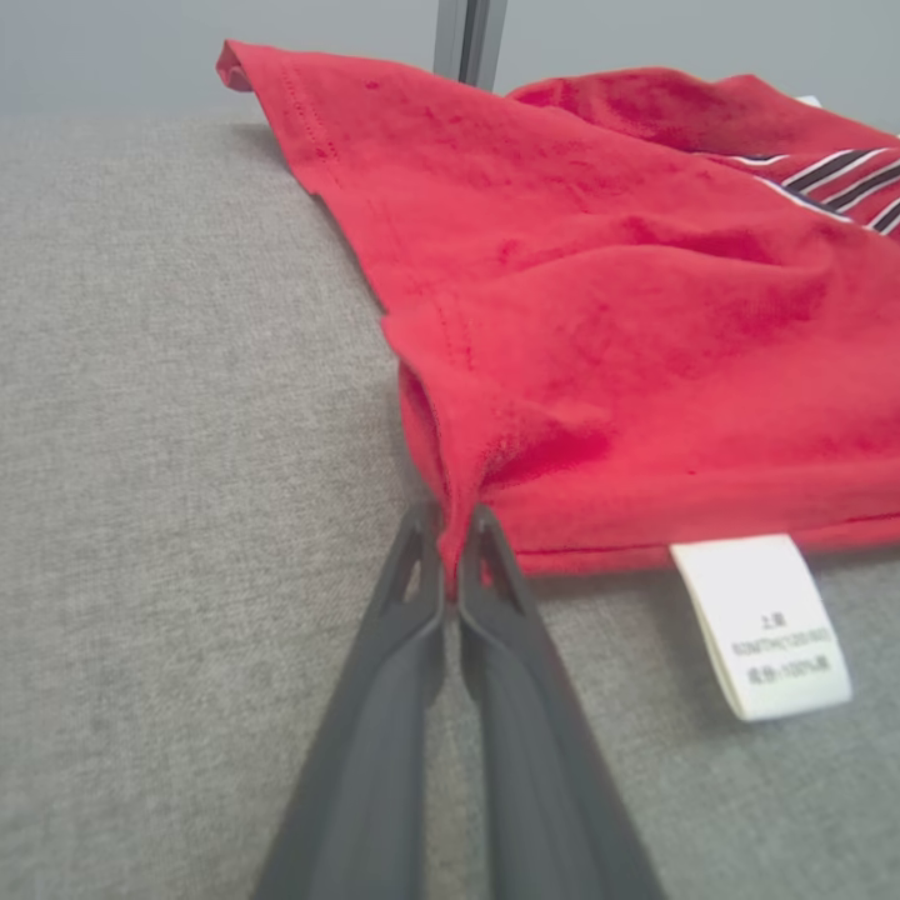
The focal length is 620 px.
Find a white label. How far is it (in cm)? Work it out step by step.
Position in the image: (746, 576)
Opposite edges: (733, 540), (797, 712)
Span in the image = sqrt((797 - 733)**2 + (712 - 540)**2) = 184 px
True span ~ 3.1 cm
Distance = focal length * true span / span in the image = 620 * 3.1 / 184 = 10.4 cm
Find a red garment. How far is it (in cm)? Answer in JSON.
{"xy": [746, 329], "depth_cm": 16.4}
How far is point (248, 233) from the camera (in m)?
0.194
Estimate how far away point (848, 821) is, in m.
0.102
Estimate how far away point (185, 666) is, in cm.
10.3
